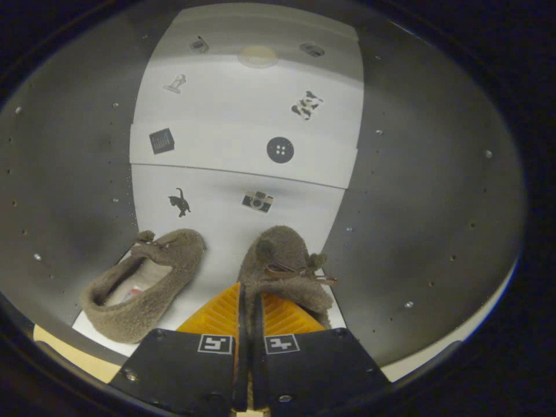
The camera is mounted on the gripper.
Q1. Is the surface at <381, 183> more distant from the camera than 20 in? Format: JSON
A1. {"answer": false}

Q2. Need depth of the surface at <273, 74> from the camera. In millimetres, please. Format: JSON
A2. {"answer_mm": 209}

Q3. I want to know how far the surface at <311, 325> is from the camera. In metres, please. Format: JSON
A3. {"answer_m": 0.085}

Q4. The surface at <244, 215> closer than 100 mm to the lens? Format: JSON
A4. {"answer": false}

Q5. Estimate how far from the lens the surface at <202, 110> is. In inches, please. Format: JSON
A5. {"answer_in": 8.6}

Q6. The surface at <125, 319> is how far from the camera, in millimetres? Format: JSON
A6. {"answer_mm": 88}

